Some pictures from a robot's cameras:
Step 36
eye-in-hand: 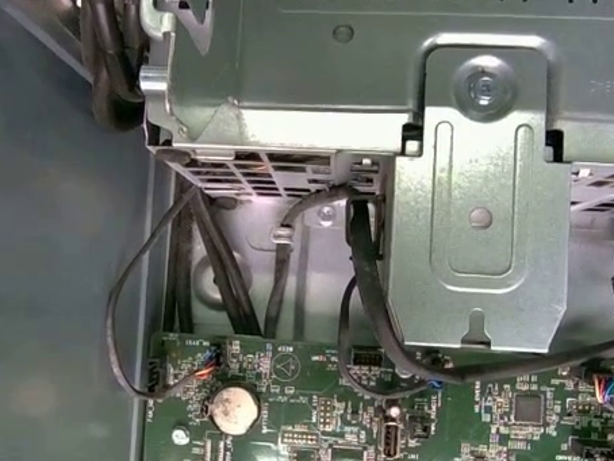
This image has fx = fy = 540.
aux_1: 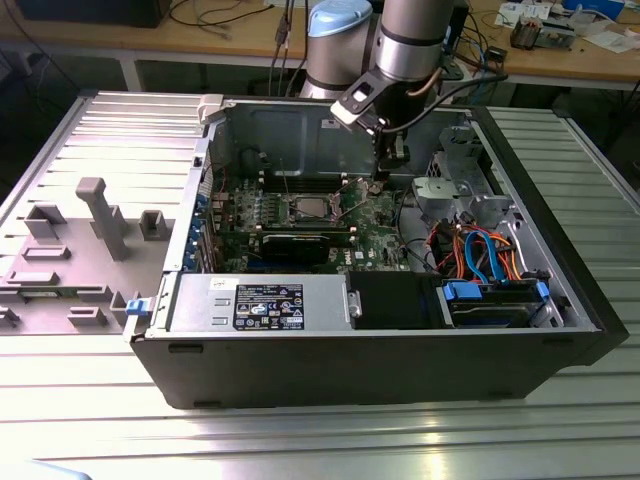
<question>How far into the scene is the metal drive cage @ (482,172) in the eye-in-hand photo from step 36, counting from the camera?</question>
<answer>about 5.9 inches</answer>
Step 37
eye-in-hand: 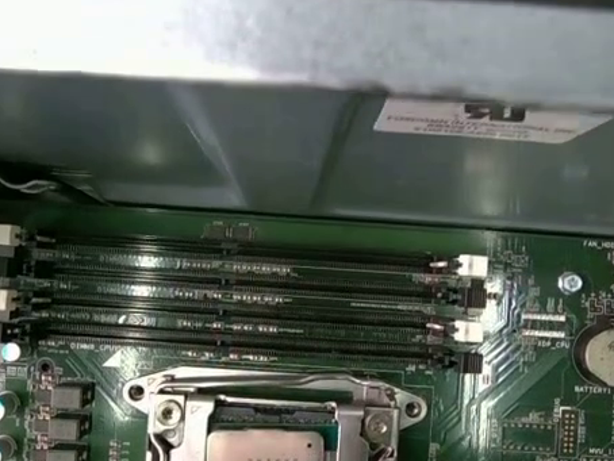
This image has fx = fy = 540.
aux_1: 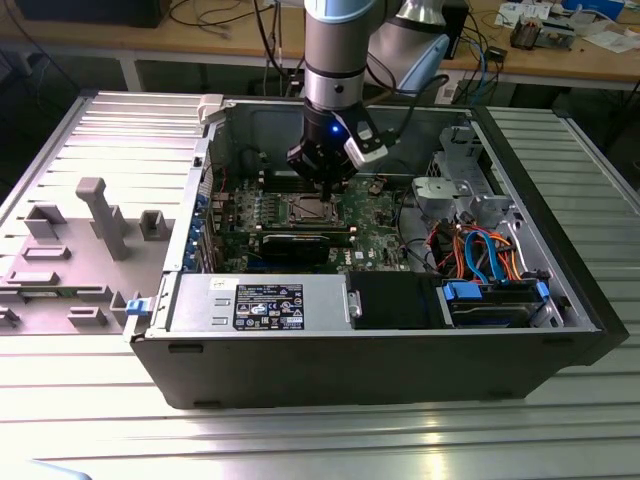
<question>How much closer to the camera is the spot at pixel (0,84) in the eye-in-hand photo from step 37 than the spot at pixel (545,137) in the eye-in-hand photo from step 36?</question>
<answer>2.6 inches</answer>
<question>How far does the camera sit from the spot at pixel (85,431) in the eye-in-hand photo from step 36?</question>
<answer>about 7.0 inches</answer>
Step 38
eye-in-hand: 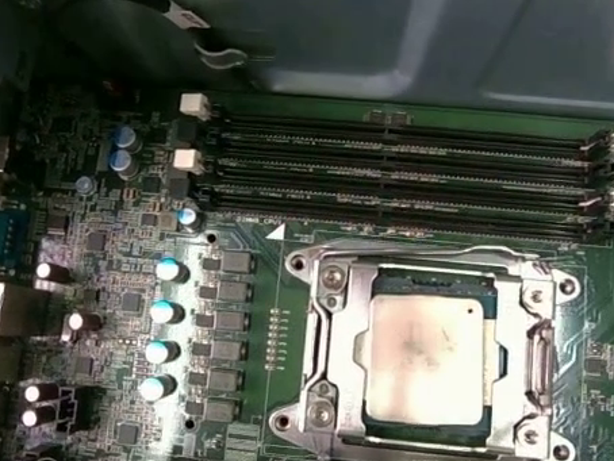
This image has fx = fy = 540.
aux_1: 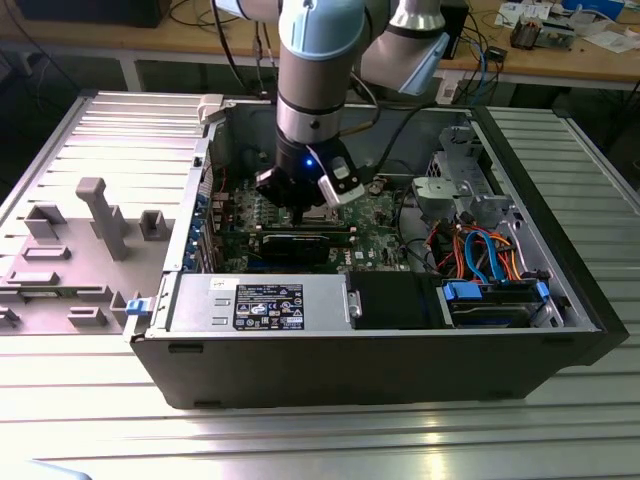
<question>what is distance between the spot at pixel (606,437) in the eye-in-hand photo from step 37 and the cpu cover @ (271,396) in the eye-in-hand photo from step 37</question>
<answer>about 4.6 inches</answer>
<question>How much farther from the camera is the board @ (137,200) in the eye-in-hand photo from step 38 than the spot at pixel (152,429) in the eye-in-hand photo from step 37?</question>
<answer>1.0 inches</answer>
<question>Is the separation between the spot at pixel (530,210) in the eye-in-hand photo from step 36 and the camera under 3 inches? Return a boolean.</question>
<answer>false</answer>
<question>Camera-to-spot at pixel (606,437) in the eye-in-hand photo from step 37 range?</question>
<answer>about 7.2 inches</answer>
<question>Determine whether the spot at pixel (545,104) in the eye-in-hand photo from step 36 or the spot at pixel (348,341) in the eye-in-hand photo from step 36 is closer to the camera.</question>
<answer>the spot at pixel (545,104) in the eye-in-hand photo from step 36</answer>
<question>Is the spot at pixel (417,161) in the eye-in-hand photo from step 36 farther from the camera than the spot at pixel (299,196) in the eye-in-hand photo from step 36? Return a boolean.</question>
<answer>false</answer>
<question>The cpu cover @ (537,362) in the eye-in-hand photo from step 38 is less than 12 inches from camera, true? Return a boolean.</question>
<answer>true</answer>
